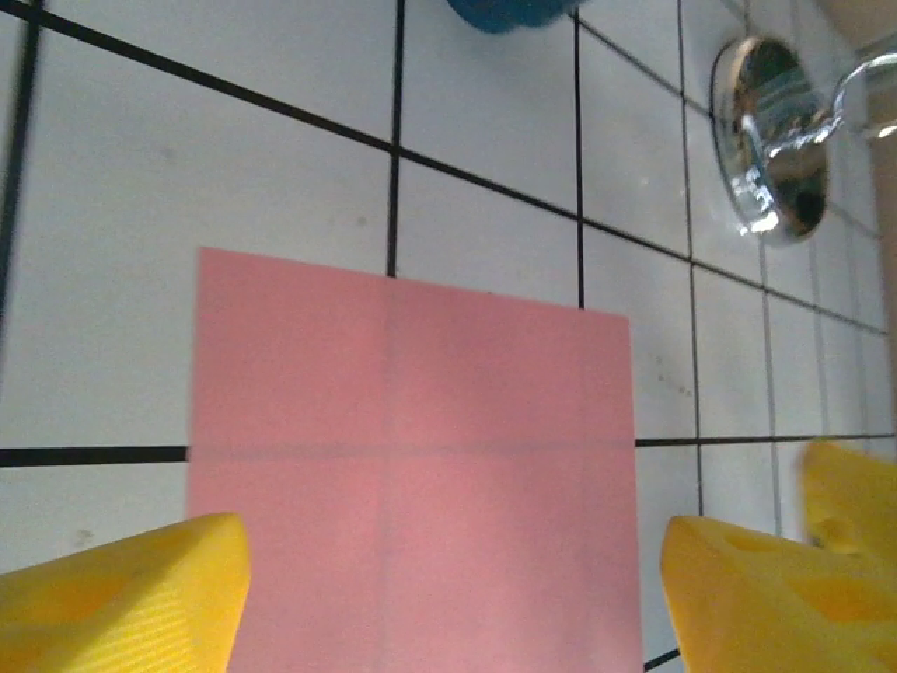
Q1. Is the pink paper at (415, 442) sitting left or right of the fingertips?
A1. Left, no doubt.

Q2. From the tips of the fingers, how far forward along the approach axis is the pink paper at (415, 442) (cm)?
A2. Looks like 7.9 centimeters.

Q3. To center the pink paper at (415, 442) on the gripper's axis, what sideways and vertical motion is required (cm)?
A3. It's 1.2 centimeters left and 3.9 centimeters down in the gripper's frame.

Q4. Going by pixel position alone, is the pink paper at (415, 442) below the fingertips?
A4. No.

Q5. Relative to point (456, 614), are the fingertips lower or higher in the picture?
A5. In the picture, the fingertips appear higher than point (456, 614).

